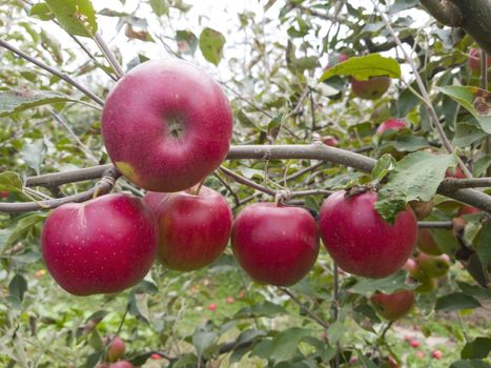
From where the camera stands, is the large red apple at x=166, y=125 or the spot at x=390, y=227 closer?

large red apple at x=166, y=125

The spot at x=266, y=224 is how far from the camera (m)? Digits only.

0.598

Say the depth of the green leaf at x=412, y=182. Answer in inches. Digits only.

18.9

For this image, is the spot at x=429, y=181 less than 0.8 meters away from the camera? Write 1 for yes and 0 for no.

1

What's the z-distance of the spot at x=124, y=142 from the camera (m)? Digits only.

0.455

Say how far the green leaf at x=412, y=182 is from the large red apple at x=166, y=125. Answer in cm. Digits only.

16.3

